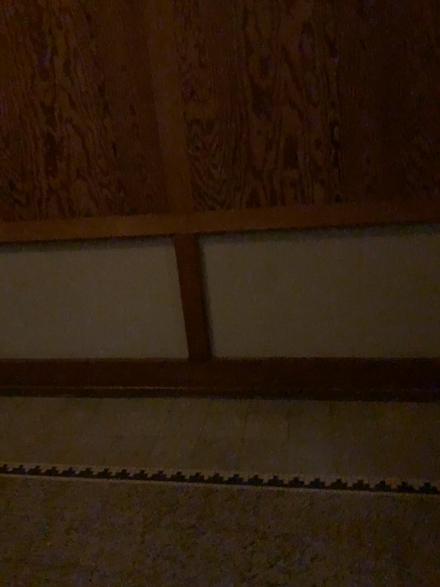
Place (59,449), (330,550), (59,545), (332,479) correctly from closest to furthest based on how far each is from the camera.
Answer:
(330,550)
(59,545)
(332,479)
(59,449)

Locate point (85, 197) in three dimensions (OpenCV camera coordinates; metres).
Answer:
(-0.63, -0.42, 2.29)

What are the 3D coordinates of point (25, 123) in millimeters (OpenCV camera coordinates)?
(-877, -739, 2211)

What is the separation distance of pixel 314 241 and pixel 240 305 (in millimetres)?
474

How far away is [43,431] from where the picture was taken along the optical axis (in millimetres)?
2391

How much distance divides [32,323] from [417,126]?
2.10 m

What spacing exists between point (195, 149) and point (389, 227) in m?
0.91

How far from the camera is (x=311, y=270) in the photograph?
226 cm

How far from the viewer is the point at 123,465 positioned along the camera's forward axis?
6.90 feet

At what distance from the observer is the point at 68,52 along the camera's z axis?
206 centimetres

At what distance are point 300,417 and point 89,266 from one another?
4.17 ft

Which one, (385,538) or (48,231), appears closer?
(385,538)

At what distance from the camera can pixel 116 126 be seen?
214cm

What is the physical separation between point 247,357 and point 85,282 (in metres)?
0.91

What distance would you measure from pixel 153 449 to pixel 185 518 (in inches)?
17.2

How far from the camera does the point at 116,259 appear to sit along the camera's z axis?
2.41 m

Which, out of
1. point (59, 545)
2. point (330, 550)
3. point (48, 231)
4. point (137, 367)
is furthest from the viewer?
point (137, 367)

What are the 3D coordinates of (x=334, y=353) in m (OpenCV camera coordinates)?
(0.56, 0.32, 2.38)

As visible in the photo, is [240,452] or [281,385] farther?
[281,385]

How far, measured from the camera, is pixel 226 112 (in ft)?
6.70

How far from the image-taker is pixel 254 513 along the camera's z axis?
1.80 m

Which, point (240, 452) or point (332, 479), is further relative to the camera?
point (240, 452)

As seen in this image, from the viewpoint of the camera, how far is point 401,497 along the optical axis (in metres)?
1.81
